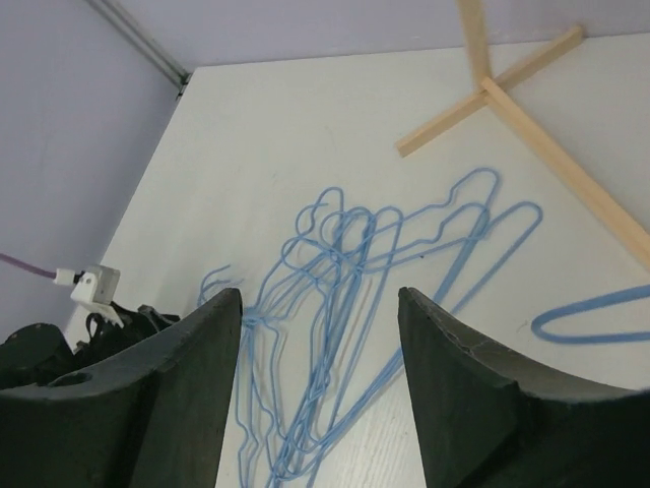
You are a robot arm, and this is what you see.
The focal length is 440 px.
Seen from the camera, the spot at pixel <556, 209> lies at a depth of 20 in.
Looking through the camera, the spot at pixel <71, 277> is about 20 in away.
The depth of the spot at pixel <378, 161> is 25 in.
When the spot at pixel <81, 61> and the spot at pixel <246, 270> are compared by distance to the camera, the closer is the spot at pixel <246, 270>.
